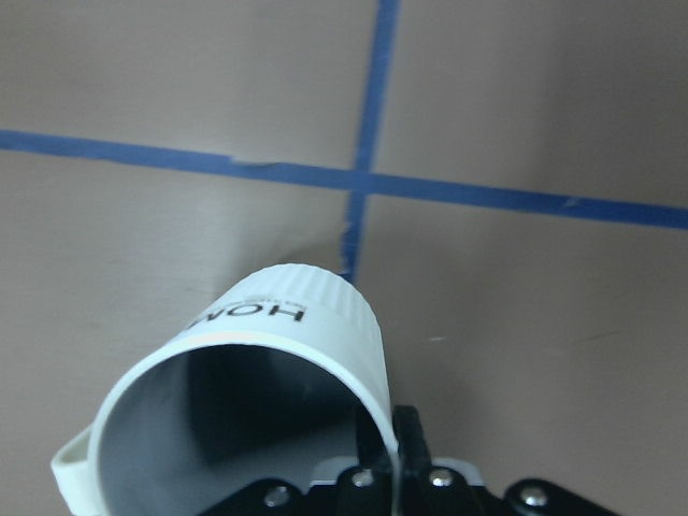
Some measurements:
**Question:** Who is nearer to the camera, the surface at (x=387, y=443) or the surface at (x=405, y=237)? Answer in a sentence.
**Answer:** Pretty sure it's the surface at (x=387, y=443).

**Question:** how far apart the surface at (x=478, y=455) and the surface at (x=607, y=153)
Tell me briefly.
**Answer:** About 6.8 in.

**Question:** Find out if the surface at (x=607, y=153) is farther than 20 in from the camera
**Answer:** no

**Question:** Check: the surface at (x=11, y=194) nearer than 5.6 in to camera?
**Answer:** no

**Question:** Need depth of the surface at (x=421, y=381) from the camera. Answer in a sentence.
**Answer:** It's about 10.7 in away.

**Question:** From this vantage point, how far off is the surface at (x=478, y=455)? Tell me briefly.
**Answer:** 11.0 in from the camera.

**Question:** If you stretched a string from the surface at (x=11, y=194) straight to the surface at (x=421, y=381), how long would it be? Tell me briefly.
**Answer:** Around 9.3 in.

